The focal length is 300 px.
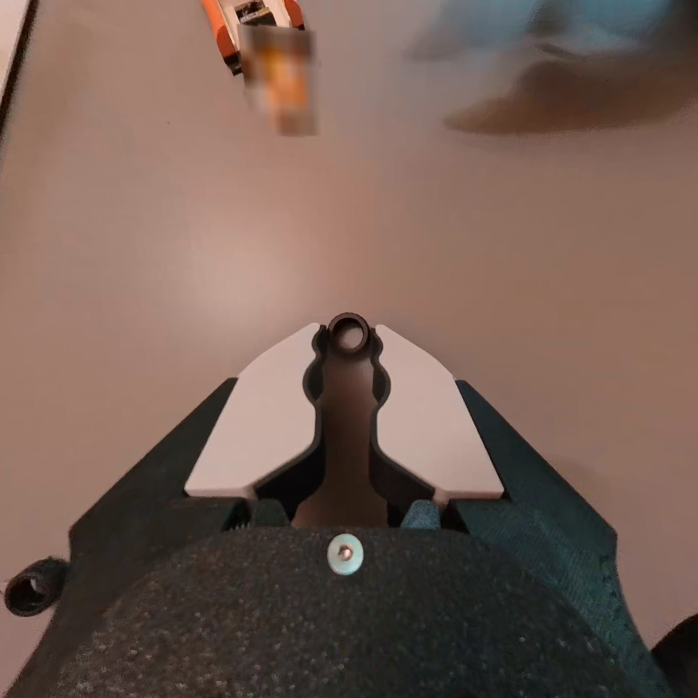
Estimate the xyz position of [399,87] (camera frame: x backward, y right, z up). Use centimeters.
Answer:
(-16.1, 2.7, 14.1)

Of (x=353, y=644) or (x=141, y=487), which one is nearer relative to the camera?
(x=353, y=644)

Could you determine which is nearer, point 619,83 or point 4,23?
point 619,83

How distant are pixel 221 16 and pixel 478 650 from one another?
0.827ft

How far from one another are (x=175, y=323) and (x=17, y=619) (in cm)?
15.9

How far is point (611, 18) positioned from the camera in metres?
0.156

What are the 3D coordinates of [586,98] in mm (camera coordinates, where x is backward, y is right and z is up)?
(-153, 123, 130)

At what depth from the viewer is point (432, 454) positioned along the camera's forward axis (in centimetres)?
7.1

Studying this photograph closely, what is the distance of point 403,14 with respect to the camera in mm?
165

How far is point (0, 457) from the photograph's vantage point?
0.501ft

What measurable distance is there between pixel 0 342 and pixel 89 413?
6.5 cm

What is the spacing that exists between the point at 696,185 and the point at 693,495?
0.147 meters

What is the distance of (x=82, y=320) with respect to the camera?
0.158 m

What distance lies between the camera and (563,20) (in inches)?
6.22

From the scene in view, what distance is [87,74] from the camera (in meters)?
0.174

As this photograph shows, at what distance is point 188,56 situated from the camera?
0.171 metres

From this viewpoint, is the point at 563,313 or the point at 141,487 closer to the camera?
the point at 141,487

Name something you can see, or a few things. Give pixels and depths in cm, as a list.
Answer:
- small black tyre (348, 337): 14.8 cm
